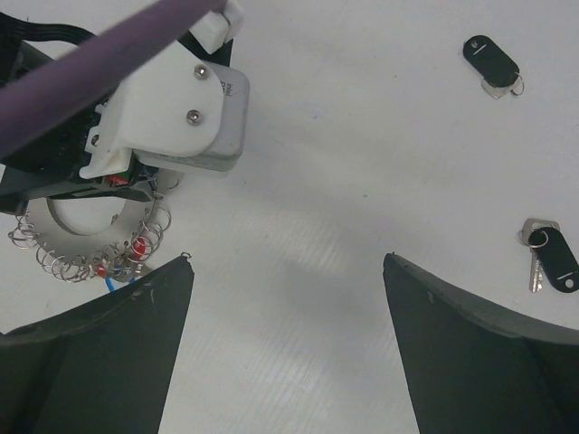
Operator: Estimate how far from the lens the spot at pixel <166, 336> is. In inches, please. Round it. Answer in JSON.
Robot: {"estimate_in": 5}
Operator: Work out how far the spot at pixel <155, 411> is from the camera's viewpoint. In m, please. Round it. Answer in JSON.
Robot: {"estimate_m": 0.11}
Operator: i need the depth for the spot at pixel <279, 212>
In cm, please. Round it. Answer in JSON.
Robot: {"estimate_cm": 29}
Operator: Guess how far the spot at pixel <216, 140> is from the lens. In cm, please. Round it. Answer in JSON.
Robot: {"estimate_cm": 13}
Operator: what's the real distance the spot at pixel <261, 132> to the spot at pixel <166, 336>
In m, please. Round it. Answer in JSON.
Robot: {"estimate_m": 0.21}
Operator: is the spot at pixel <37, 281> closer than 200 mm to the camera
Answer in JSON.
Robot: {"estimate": false}
